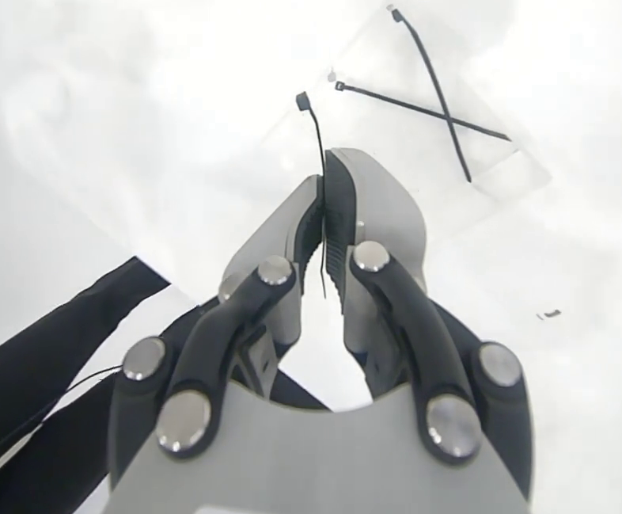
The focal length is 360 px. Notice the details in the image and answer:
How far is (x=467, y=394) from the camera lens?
70mm

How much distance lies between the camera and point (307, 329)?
30.3 centimetres

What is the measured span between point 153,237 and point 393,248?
292 mm

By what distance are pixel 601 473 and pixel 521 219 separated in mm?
178

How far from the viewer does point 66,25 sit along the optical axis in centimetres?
23.1

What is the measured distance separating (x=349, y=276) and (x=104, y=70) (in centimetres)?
26.5

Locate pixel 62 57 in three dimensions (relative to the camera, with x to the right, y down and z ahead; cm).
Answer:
(-19.5, -15.5, 25.1)

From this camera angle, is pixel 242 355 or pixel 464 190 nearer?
pixel 242 355

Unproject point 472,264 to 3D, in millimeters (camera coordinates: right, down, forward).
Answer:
(92, 3, 203)

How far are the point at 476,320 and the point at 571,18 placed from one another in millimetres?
167

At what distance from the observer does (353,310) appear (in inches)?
3.64

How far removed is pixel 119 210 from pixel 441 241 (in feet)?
0.934

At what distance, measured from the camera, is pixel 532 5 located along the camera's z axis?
0.121m

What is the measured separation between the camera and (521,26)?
127 millimetres

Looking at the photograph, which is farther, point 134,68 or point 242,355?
point 134,68

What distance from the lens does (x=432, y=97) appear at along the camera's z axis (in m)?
0.158

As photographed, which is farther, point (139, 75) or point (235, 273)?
point (139, 75)

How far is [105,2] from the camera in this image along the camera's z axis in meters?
0.207

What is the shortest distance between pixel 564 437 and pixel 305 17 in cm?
29.3

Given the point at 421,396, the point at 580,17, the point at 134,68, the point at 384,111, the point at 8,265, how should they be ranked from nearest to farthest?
the point at 421,396 → the point at 580,17 → the point at 384,111 → the point at 134,68 → the point at 8,265

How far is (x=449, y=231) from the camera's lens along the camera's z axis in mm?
197

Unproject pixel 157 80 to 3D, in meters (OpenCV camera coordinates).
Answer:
(-0.107, -0.122, 0.226)

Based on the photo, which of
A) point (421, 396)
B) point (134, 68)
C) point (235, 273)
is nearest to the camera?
point (421, 396)
